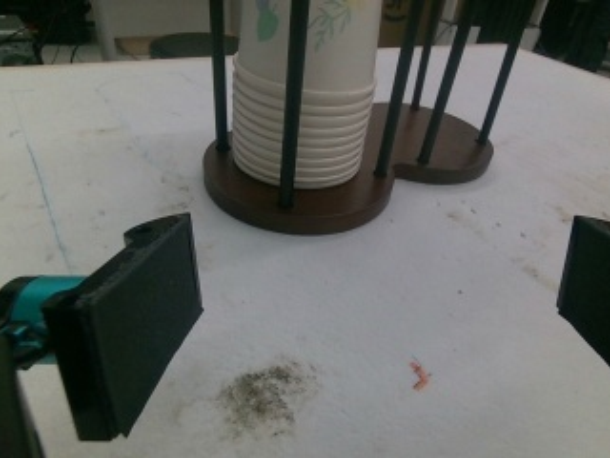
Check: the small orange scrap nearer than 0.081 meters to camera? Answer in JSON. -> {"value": false}
